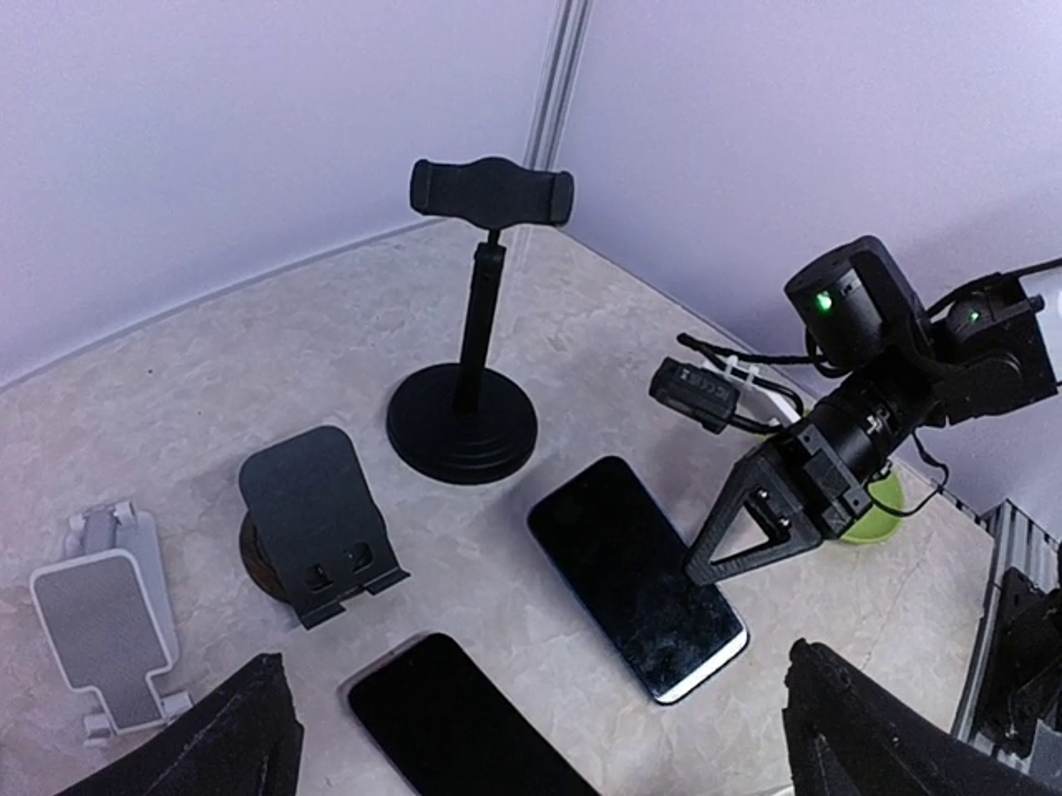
Seen from the camera, of the small black stand near [462, 423] and the phone near [603, 529] the further one is the small black stand.
The real-world width of the phone near [603, 529] is close to 6.8cm.
In this image, the depth of the grey holder near [102, 601] is roughly 22.4cm.
